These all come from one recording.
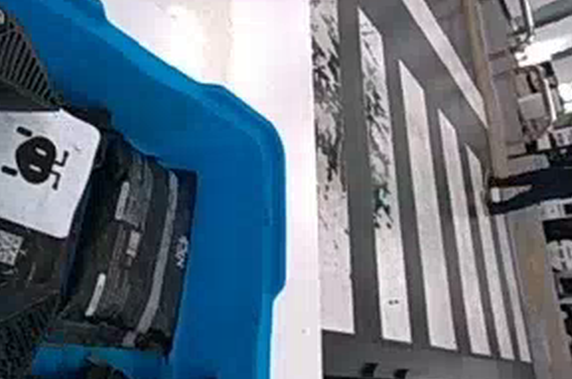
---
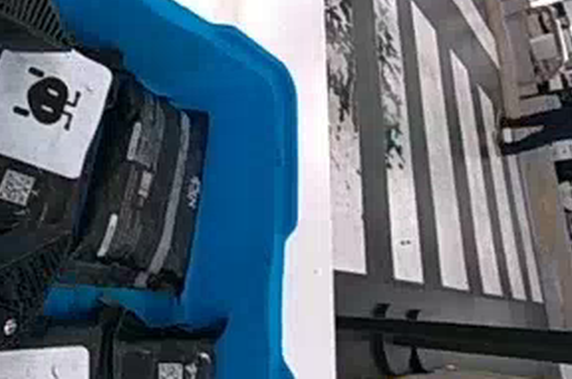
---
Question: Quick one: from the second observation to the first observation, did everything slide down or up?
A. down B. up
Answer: A.

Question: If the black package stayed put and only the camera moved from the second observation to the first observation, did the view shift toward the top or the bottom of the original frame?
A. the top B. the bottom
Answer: A.

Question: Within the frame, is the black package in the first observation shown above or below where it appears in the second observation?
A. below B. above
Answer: A.

